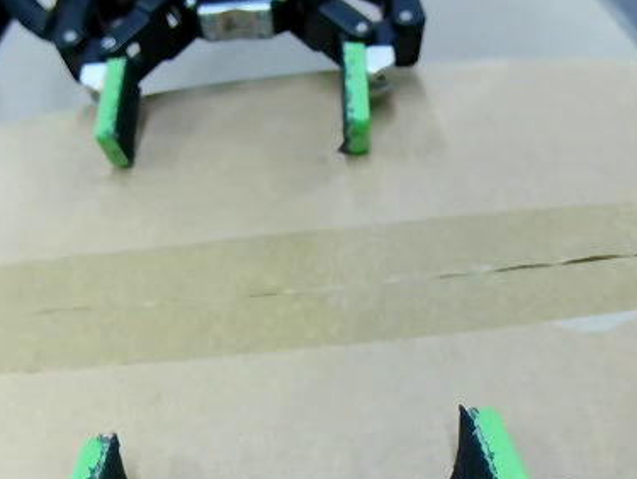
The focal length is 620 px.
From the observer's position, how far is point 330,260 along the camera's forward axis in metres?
0.196

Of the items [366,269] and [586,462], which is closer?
[586,462]

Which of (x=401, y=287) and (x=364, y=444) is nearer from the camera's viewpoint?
(x=364, y=444)

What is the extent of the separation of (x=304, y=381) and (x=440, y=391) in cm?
3.8

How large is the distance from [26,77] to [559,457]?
505 mm

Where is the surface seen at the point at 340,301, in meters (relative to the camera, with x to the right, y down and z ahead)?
(0.007, 0.019, 0.185)

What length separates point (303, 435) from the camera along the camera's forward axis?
0.156 meters

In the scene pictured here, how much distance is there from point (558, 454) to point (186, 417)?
101 mm

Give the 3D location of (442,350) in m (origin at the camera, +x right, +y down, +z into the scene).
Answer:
(0.036, 0.031, 0.171)

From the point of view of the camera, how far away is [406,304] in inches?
7.20

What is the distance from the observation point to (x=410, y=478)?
147 mm

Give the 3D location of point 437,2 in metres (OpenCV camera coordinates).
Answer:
(0.112, -0.219, 0.537)

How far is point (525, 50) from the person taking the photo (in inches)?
18.85

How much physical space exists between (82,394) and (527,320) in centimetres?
13.3

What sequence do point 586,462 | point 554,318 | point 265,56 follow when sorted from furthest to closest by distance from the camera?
point 265,56 > point 554,318 > point 586,462

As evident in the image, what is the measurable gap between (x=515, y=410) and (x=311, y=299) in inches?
2.70

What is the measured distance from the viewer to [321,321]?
181 mm

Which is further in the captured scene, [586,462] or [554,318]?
[554,318]

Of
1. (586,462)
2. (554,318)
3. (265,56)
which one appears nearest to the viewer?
(586,462)

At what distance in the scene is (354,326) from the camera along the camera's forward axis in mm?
179

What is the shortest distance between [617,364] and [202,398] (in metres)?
0.120

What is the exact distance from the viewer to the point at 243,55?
19.03 inches

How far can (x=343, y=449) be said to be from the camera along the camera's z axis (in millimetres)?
153
